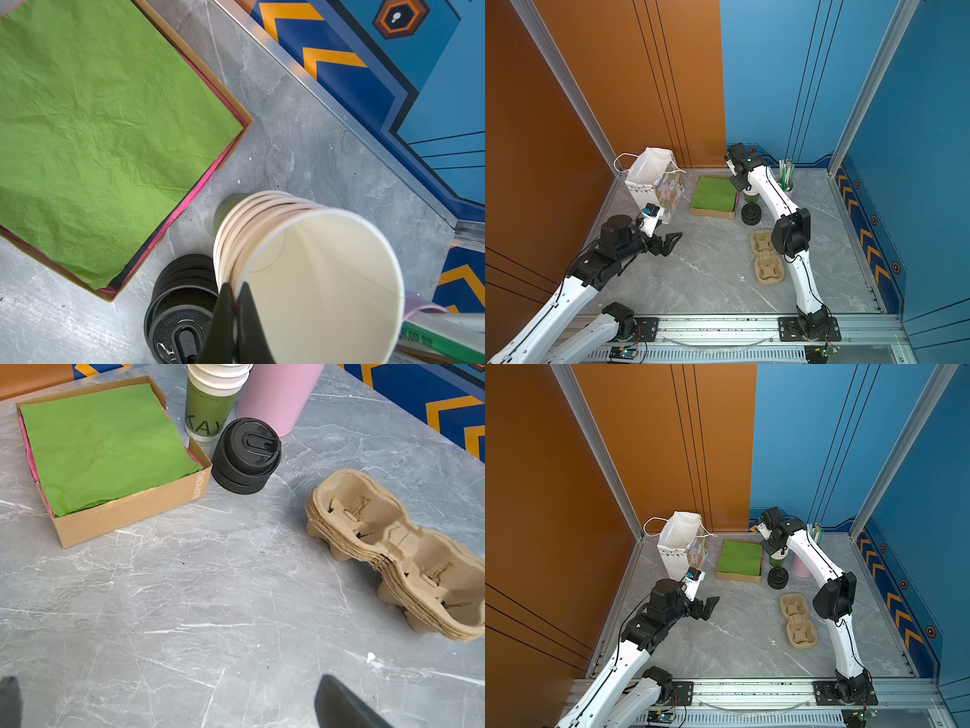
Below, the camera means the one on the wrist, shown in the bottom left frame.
Straight-line distance, the cardboard box at <135, 511> to the spot at <448, 585>: 0.383 m.
The cardboard box at <135, 511> lies at roughly 0.351 m from the camera.
Straight-line distance, the spot at <214, 396> to the spot at <217, 607>: 0.275 m.
The camera sees the spot at <448, 585> at a depth of 0.428 m.
Looking at the spot at <346, 420> and the spot at <91, 414>, the one further back is the spot at <346, 420>.
Relative to the camera, the spot at <217, 607> sits at a depth of 0.356 m.
Relative to the camera, the spot at <406, 554> sits at a depth of 0.392 m.
A straight line from the spot at <330, 655> to the spot at <91, 414> would be 0.417 m long.
